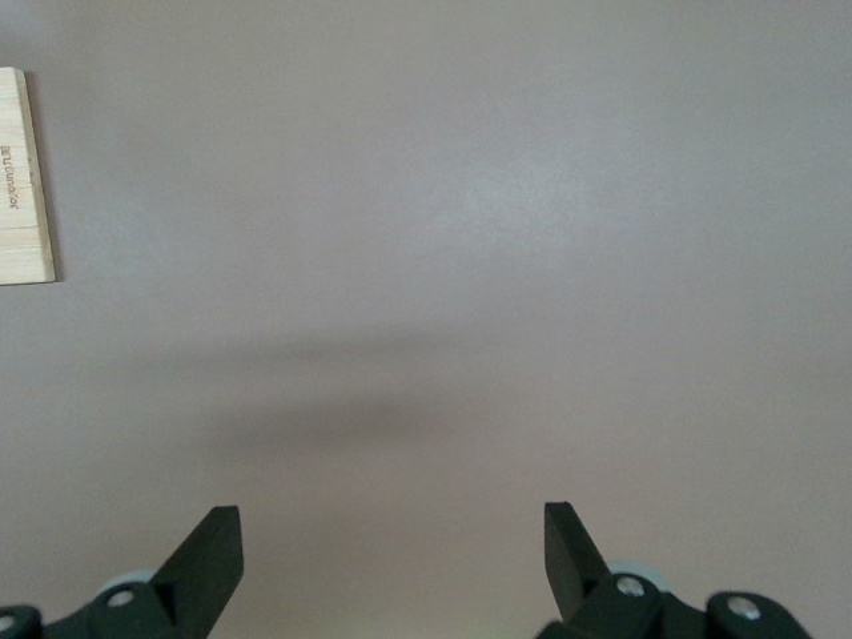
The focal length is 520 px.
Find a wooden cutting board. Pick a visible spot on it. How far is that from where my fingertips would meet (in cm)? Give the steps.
Where the fingertips would meet: pixel (395, 509), depth ≈ 16.4 cm
Wooden cutting board: pixel (24, 238), depth ≈ 59.1 cm
Ahead = object depth − fingertip depth = 59.1 − 16.4 = 42.7 cm
Right of the fingertips ≈ -45.8 cm
Down from the fingertips ≈ -15.6 cm
Total distance = √(ahead² + right² + down²) = √(42.7² + (-45.8)² + (-15.6)²) = 64.5 cm
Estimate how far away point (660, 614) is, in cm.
9.8
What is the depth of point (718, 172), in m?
0.572
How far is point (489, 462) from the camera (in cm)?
62.2
